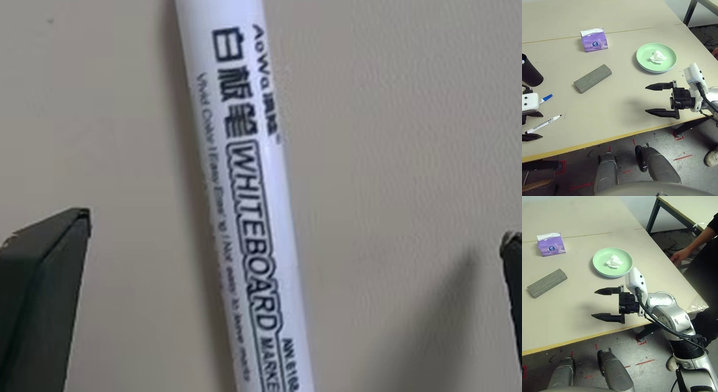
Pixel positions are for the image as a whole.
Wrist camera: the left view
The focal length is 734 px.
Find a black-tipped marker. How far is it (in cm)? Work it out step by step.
Position in the image: (247, 302)
Edges: (207, 191), (287, 179)
Size in the image = √((287 − 207)² + (191 − 179)²) = 81 px
Physical size ≈ 1.4 cm
Depth = focal length × physical size ÷ size in the image = 734 × 1.4 ÷ 81 = 12.7 cm
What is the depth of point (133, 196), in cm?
13.7
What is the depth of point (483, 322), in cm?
14.7
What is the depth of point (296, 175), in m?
0.137
